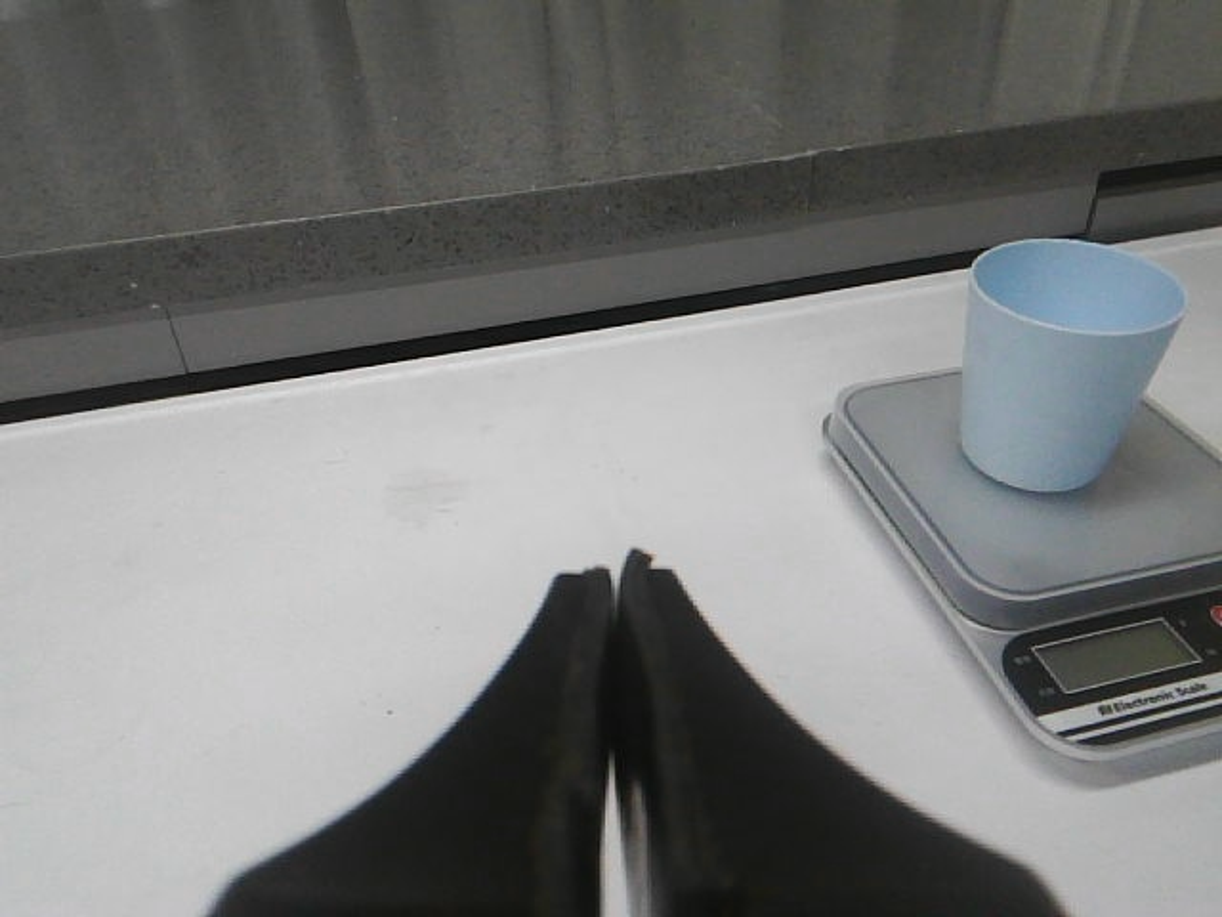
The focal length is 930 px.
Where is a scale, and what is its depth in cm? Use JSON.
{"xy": [1083, 593], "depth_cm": 34.9}
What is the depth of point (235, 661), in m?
0.376
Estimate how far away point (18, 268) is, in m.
0.477
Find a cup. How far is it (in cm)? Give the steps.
Pixel: (1045, 434)
Opposite edges: (1062, 490), (1081, 241)
Apparent size = √((1081 - 1062)² + (490 - 241)²) = 250 px
Actual size ≈ 10.2 cm
Depth = focal length × actual size / apparent size = 930 × 10.2 / 250 = 37.9 cm
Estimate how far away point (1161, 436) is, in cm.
41.4
